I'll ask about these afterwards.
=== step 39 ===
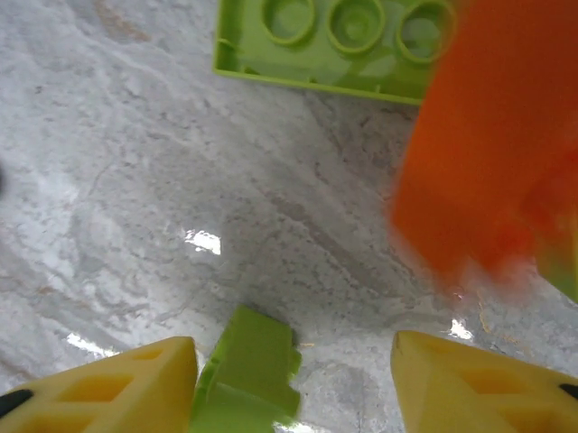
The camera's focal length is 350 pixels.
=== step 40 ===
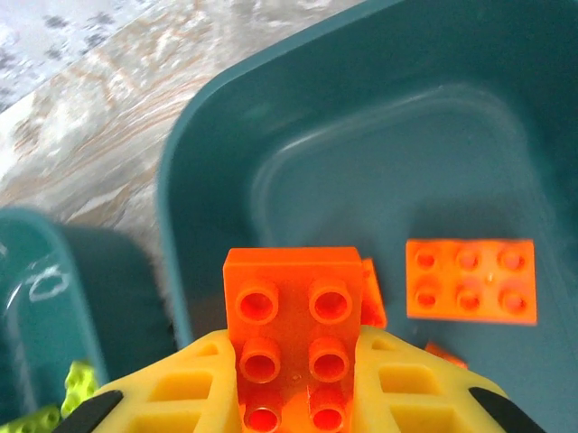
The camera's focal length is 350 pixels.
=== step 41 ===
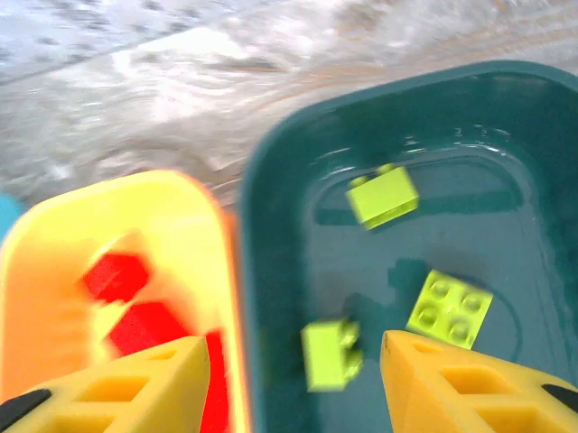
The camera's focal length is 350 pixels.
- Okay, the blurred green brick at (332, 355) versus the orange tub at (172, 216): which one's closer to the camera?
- Going with the blurred green brick.
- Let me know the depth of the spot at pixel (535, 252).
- Depth: 18.6 cm.
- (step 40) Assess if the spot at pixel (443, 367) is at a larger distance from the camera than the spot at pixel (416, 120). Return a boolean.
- false
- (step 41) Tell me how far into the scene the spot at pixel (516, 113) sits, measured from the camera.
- Looks like 16.5 cm.
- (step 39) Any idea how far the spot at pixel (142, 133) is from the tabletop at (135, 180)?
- They're about 1.5 cm apart.
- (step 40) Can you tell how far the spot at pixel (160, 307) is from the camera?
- 21.5 cm or so.
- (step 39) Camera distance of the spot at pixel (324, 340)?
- I'd estimate 11.3 cm.
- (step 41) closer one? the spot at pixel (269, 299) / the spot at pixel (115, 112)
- The spot at pixel (269, 299), by the look of it.
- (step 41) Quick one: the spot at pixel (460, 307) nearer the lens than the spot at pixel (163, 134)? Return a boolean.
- true
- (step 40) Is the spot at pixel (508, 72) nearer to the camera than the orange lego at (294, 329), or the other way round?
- Should be the orange lego at (294, 329).
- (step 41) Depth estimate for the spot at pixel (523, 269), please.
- About 18.7 cm.
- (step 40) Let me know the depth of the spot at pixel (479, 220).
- Close to 15.8 cm.
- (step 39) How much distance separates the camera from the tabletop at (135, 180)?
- It's about 11.0 cm away.
